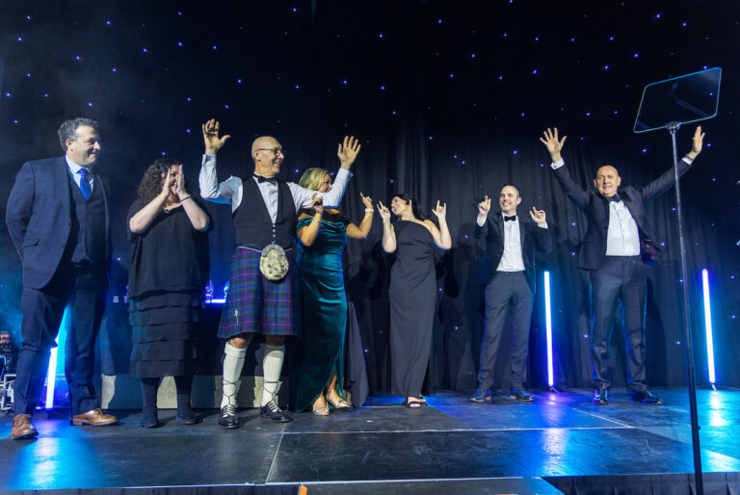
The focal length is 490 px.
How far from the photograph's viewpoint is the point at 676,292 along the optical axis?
191 inches

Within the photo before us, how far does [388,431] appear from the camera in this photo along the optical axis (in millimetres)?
2873

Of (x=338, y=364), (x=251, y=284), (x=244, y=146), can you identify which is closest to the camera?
(x=251, y=284)

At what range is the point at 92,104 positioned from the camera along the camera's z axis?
14.4 feet

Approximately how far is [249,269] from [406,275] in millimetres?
1350

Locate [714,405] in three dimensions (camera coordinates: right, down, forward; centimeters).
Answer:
(266, 122, 382)

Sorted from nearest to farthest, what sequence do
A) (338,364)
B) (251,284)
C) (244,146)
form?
1. (251,284)
2. (338,364)
3. (244,146)

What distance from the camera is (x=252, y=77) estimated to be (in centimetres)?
457

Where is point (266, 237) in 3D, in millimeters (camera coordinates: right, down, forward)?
(-653, -64, 3119)

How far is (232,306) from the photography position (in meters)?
3.09

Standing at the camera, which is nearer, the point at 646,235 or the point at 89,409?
the point at 89,409

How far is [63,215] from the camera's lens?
3055 mm

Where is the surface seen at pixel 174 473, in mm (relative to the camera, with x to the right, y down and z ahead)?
(-826, 957, 2094)

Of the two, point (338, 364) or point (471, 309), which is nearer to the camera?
point (338, 364)

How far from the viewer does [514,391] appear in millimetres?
4078

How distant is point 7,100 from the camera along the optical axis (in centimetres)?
431

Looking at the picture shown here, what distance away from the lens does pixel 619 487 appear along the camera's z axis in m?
2.06

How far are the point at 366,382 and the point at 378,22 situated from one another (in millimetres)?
3351

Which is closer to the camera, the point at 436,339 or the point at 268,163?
the point at 268,163

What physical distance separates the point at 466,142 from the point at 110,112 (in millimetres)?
3303

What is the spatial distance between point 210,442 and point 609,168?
355 centimetres

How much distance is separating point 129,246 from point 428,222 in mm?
2576

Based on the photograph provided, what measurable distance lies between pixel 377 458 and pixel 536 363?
9.06 feet
